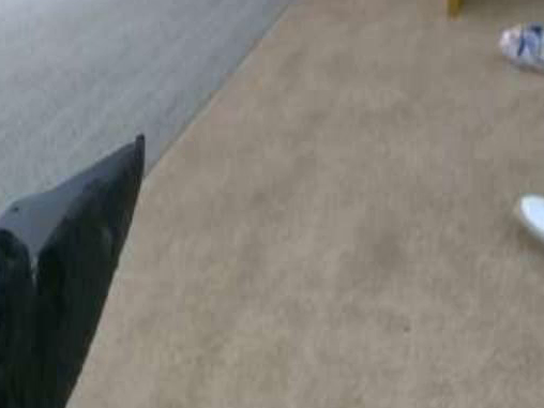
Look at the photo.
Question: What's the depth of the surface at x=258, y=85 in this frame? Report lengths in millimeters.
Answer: 1344mm

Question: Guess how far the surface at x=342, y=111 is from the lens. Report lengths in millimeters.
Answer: 1145mm

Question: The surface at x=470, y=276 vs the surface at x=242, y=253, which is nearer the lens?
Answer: the surface at x=470, y=276

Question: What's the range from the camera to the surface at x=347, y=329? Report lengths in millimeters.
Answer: 691mm

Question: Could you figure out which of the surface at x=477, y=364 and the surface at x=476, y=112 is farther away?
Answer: the surface at x=476, y=112

